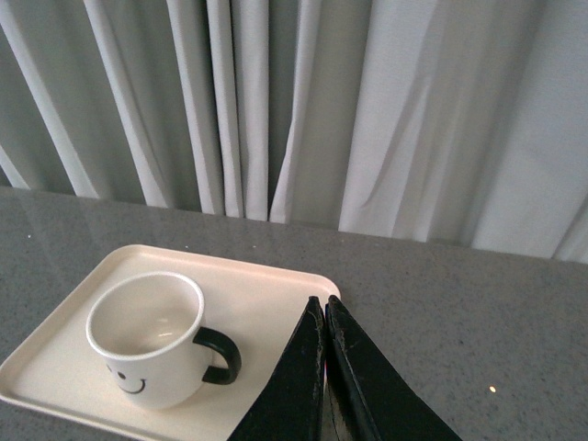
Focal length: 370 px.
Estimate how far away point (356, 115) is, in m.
0.432
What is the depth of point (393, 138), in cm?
41.5
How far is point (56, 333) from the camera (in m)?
0.387
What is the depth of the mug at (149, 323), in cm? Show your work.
Actual size ≈ 11.6 cm
Endpoints: (122, 280), (192, 392)
Size in pixels = √((192 − 122)² + (392 − 280)²) = 132 px
Distance = focal length × actual size ÷ size in pixels = 370 × 11.6 ÷ 132 = 32.5 cm
